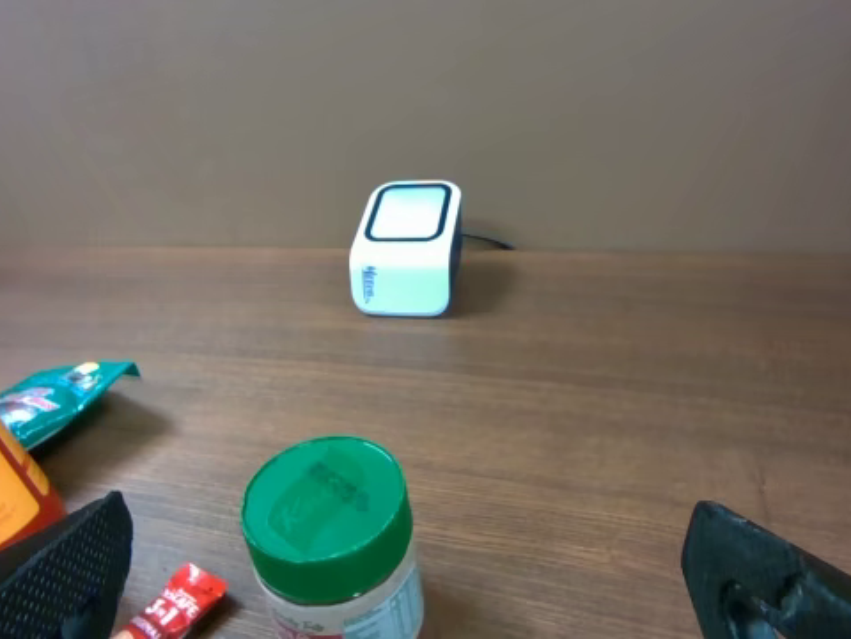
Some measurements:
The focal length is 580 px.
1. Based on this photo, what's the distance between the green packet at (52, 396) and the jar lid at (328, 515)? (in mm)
That's roughly 268 mm.
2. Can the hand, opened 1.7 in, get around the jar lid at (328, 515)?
no
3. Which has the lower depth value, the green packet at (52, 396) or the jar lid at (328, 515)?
the jar lid
